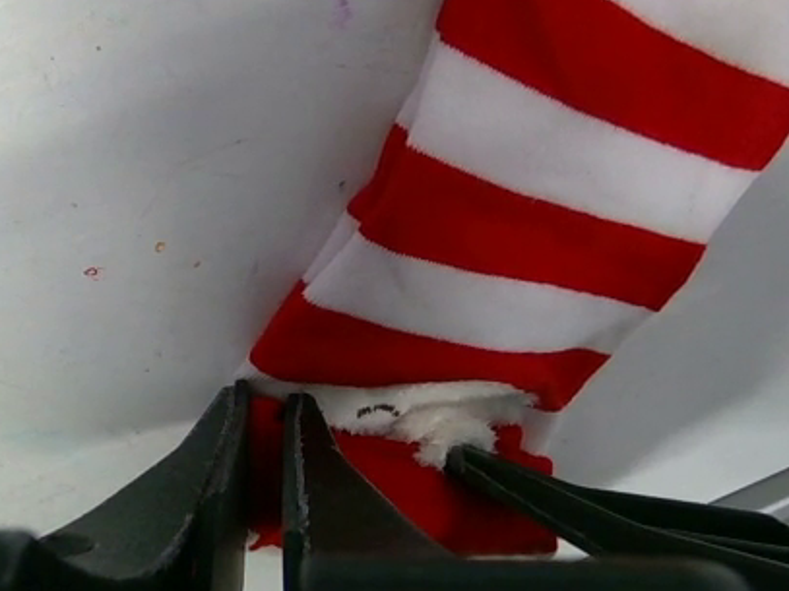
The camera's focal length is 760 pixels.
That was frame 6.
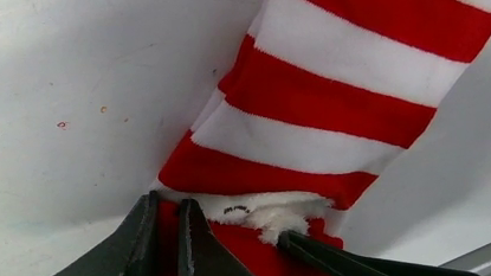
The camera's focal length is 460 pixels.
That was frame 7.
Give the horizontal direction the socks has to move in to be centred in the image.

Left

